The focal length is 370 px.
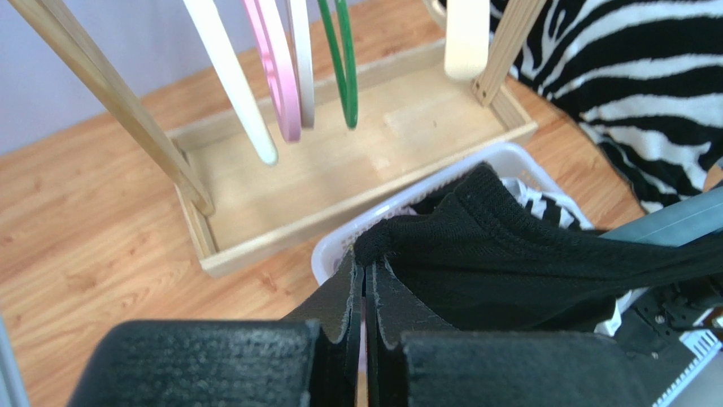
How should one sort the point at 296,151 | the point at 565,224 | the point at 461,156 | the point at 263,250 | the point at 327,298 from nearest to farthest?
the point at 327,298, the point at 565,224, the point at 263,250, the point at 461,156, the point at 296,151

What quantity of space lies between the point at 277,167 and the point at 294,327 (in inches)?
23.33

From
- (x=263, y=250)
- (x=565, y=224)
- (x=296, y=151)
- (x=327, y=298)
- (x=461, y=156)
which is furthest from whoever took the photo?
(x=296, y=151)

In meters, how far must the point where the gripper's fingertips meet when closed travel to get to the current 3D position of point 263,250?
0.401

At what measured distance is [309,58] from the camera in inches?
6.40

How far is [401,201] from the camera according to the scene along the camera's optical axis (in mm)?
489

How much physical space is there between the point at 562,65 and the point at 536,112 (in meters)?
0.090

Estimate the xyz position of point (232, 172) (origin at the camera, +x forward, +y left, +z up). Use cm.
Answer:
(59.7, 21.9, 5.7)

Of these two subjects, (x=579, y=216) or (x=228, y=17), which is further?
(x=228, y=17)

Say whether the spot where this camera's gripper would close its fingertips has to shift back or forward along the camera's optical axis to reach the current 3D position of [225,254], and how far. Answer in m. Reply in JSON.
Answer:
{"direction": "forward", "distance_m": 0.347}

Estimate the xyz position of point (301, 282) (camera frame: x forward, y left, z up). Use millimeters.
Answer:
(539, 95, -111)

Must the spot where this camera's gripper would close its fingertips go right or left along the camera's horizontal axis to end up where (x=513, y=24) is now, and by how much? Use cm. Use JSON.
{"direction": "right", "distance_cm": 21.6}

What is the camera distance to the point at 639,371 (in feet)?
1.690

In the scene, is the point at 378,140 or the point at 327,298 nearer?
the point at 327,298

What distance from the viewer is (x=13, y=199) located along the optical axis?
56.1cm

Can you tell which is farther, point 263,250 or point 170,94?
point 170,94

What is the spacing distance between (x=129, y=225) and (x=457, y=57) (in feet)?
1.819

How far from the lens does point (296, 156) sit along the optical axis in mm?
614

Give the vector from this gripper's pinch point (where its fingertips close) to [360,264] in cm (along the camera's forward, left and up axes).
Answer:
(-3.1, 0.1, 0.0)

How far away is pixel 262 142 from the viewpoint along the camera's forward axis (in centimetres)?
18.4

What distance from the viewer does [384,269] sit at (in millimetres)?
112

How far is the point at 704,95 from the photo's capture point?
525mm

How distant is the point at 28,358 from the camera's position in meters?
0.479

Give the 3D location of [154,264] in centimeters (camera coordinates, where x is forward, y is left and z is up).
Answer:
(53.6, 31.3, -8.4)

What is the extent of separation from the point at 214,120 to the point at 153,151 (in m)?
0.198

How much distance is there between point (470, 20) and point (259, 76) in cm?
56.8

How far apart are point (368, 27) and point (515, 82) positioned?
315 millimetres
